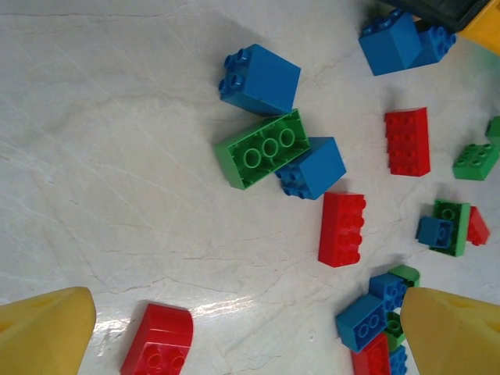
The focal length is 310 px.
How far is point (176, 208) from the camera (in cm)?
20.4
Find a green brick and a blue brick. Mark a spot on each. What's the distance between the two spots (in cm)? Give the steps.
Green brick: at (259, 150), depth ≈ 20.8 cm
Blue brick: at (259, 83), depth ≈ 18.8 cm
Difference across the image ≈ 3.9 cm
Depth difference = 20.8 - 18.8 = 2.0 cm
Distance = √(difference across the image² + depth difference²) = √(3.9² + 2.0²) = 4.4 cm
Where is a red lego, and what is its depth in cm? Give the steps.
Location: (160, 347)
Edges: (136, 334), (186, 355)
Size in pixels = √((186 - 136)² + (355 - 334)²) = 54 px
Real size ≈ 3.5 cm
Distance = focal length × real size / size in pixels = 310 × 3.5 / 54 = 20.1 cm
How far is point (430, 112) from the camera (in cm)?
34.5
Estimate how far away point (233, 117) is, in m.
0.217
